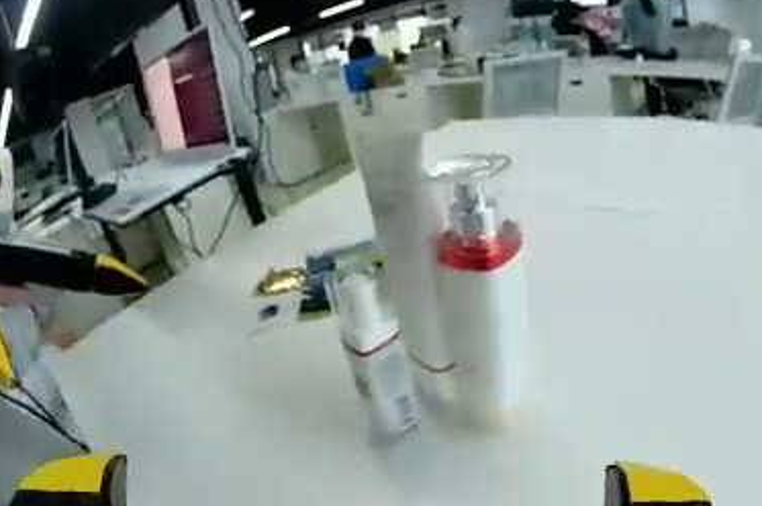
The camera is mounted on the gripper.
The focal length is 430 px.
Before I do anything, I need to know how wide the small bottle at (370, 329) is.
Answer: 3.2 cm
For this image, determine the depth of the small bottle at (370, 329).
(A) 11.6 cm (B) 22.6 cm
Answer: B
